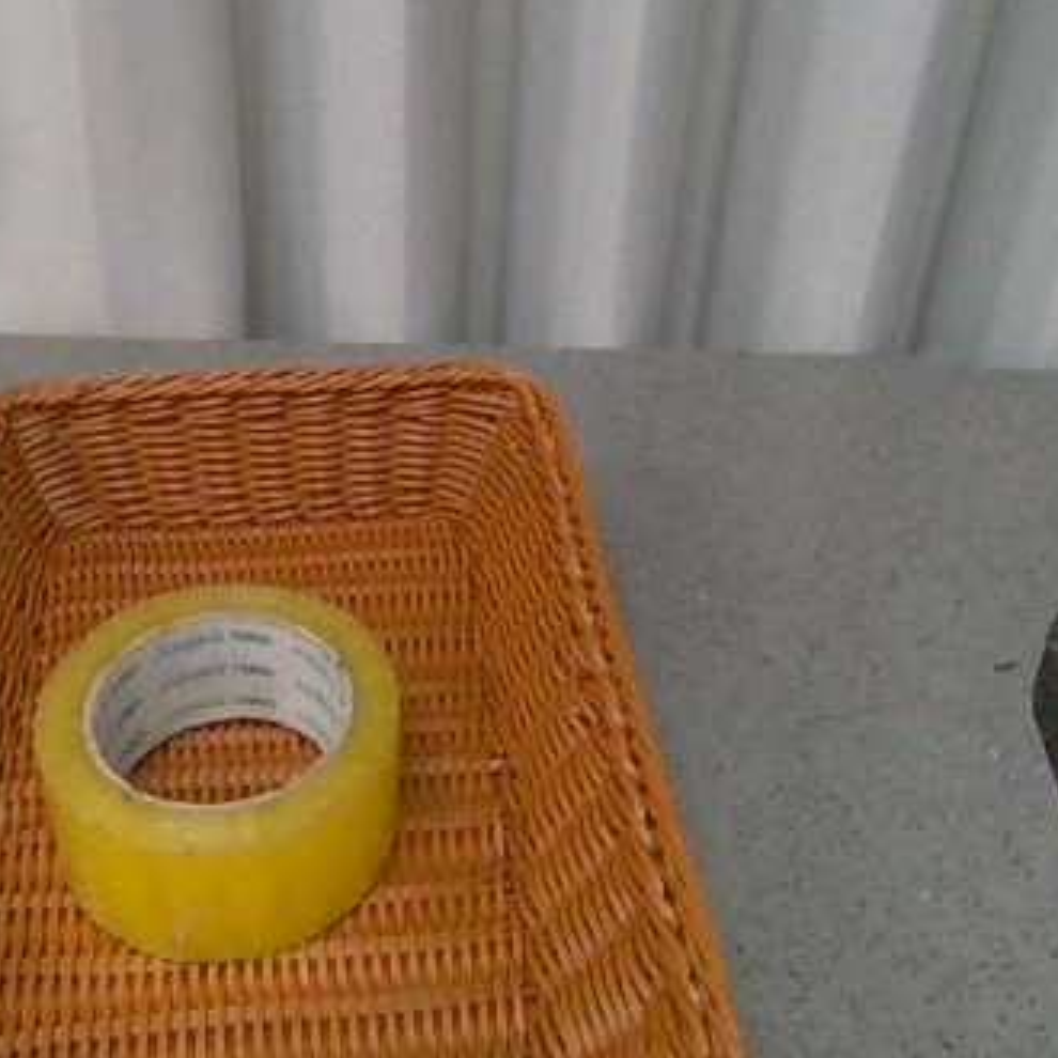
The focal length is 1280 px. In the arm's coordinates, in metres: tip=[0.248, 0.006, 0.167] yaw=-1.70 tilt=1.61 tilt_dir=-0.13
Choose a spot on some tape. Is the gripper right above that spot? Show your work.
Tape: pixel (232, 880)
Spot straight below the gripper: below the picture
Error right in the picture ≈ -0.056 m
Error up in the picture ≈ 0.165 m
Picture right, in the arm's axes = (cos(yaw), sin(yaw)) = (cos(-1.70), sin(-1.70)) = (-0.129, -0.992)
Picture up, in the arm's axes = (-sin(yaw), cos(yaw)) = (0.992, -0.129)
Move = error right × picture right + error up × picture up = -0.056 × (-0.129, -0.992) + 0.165 × (0.992, -0.129) = (0.171, 0.034) m
New position = tip + move = (0.248, 0.006) + (0.171, 0.034) = (0.419, 0.040) m
Distance to move = √(0.171² + 0.034²) = 0.174 m
Lined up (within 0.02 m)? 0.174 ≥ 0.02, so no
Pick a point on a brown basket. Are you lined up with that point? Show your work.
Brown basket: pixel (524, 966)
Spot straight below the gripper: below the picture
Error right in the picture ≈ 0.026 m
Error up in the picture ≈ 0.172 m
Picture right, in the arm's axes = (cos(yaw), sin(yaw)) = (cos(-1.70), sin(-1.70)) = (-0.129, -0.992)
Picture up, in the arm's axes = (-sin(yaw), cos(yaw)) = (0.992, -0.129)
Move = error right × picture right + error up × picture up = 0.026 × (-0.129, -0.992) + 0.172 × (0.992, -0.129) = (0.167, -0.048) m
New position = tip + move = (0.248, 0.006) + (0.167, -0.048) = (0.415, -0.042) m
Distance to move = √(0.167² + (-0.048)²) = 0.174 m
Lined up (within 0.02 m)? 0.174 ≥ 0.02, so no
